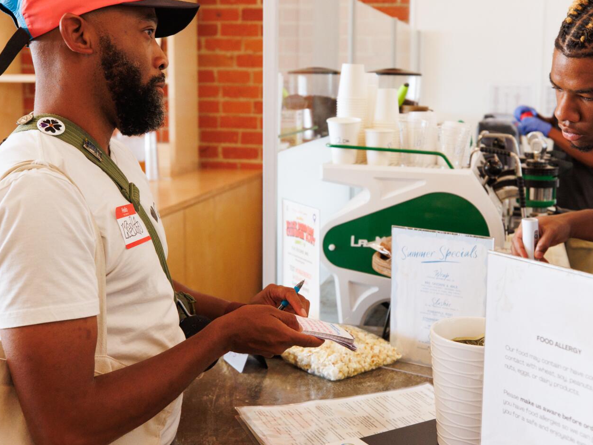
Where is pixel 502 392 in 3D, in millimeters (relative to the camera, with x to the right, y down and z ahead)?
(230, 189, 786)

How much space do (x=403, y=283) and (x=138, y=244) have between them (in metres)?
0.64

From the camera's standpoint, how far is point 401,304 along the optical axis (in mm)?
1515

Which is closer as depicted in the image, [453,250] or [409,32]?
[453,250]

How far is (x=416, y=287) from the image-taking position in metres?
1.48

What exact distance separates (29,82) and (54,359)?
366 cm

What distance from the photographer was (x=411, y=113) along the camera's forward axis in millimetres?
2063

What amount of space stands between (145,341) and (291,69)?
4.13 ft

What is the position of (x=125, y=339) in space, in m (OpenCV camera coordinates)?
(-0.25, 0.17, 1.07)

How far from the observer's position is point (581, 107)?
1.24 meters

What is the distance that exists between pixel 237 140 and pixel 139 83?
3.22m

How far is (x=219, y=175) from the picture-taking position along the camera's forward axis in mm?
4099

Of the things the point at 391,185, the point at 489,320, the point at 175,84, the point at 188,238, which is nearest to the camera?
the point at 489,320

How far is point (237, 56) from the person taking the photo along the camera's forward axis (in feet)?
13.9

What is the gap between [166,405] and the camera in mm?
1031

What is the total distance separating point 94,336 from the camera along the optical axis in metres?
0.96

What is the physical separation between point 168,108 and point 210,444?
3.08 metres

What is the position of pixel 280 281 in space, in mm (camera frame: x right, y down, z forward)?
(-45, 170, 2058)

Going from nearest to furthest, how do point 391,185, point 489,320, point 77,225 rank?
point 489,320
point 77,225
point 391,185

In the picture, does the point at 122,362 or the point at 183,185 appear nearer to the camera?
the point at 122,362

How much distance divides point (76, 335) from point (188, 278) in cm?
244

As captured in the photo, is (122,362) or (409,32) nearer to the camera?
(122,362)

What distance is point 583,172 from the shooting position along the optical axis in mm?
3322
